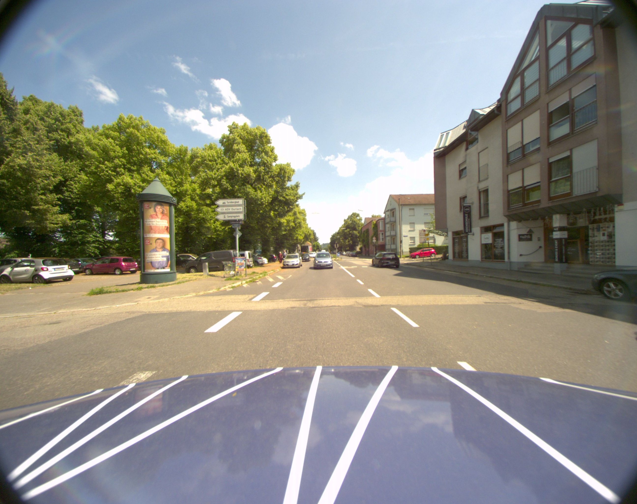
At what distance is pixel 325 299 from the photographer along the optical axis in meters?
8.28

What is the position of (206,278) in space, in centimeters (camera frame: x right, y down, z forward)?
(-703, 146, 1386)

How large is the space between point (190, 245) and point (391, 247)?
35.6 meters

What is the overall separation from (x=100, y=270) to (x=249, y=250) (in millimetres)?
11692

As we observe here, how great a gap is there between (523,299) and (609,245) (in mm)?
6824

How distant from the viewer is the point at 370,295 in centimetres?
895

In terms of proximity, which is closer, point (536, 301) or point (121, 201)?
point (536, 301)

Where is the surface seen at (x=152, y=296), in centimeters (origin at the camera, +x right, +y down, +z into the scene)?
(-697, 174, 929)

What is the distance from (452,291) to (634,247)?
7.03m

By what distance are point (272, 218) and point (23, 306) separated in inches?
707

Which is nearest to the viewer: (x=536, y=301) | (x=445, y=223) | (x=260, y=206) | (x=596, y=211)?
(x=536, y=301)

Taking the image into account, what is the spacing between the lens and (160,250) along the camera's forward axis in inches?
432

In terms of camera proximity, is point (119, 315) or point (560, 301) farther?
point (560, 301)

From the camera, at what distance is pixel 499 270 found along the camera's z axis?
1522cm

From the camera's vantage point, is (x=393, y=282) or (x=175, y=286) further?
(x=393, y=282)

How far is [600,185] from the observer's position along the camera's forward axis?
928cm

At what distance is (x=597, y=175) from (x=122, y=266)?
1158 inches

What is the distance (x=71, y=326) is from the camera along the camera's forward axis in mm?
5790

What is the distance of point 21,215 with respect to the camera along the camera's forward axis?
12.7 meters

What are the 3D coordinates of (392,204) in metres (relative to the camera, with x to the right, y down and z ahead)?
(15.44, -10.58, 47.22)

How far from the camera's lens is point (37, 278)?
12987mm

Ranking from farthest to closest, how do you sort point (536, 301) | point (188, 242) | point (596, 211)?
point (188, 242), point (596, 211), point (536, 301)

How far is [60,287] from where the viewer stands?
12869 millimetres
